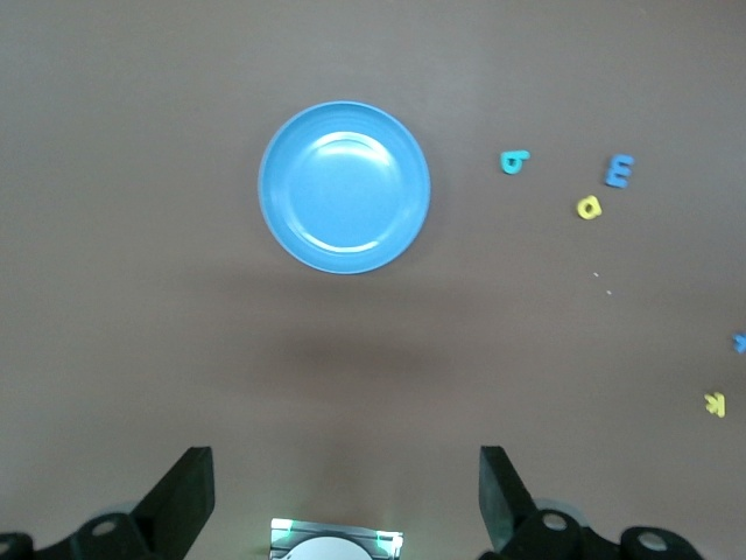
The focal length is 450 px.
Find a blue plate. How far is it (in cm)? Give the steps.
Position in the image: (343, 174)
Opposite edges: (344, 102), (344, 273)
Size in pixels = 273 - 102 = 171 px
Physical size ≈ 19.7 cm
Distance = focal length × physical size / size in pixels = 450 × 19.7 / 171 = 51.8 cm
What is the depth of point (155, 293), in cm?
57.9
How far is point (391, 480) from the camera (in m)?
0.65
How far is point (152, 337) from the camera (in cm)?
59.4
